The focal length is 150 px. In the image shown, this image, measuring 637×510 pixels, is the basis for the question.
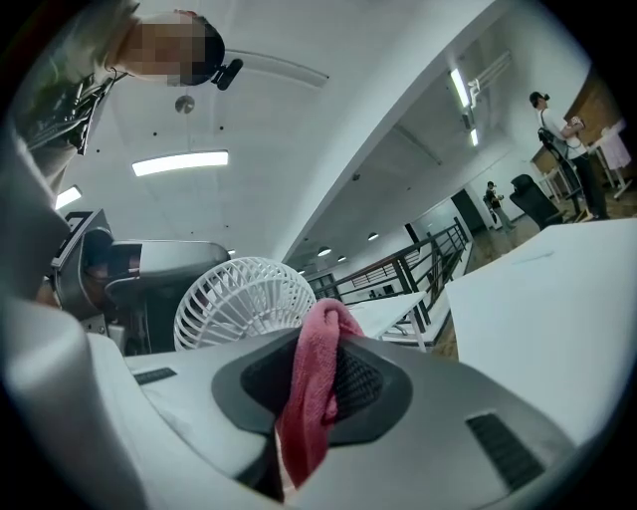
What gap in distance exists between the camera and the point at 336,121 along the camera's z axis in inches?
59.76

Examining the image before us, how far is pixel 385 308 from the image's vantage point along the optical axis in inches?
27.24

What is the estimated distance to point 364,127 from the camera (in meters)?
1.256

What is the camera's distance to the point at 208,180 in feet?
8.020

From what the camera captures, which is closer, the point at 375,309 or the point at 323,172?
the point at 375,309

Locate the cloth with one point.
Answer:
[321,335]

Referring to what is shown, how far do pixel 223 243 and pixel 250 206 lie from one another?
79.45 inches

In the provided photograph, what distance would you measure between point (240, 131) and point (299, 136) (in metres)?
0.971

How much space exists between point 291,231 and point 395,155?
11.442 feet

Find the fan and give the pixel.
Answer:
(243, 298)

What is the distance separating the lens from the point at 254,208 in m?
3.798

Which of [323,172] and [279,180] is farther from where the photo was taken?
[279,180]

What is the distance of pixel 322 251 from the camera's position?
17.170 ft

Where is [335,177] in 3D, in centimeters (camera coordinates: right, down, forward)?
(24.0, -94.4, 178.7)

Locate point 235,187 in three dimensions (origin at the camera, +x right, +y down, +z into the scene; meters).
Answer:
(-1.798, -1.413, 2.917)

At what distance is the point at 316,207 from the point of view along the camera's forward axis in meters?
2.290

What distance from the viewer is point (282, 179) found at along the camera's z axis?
3.027 meters

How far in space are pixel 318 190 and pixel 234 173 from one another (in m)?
1.854

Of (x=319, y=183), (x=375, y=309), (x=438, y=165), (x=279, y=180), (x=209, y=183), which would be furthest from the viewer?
(x=438, y=165)
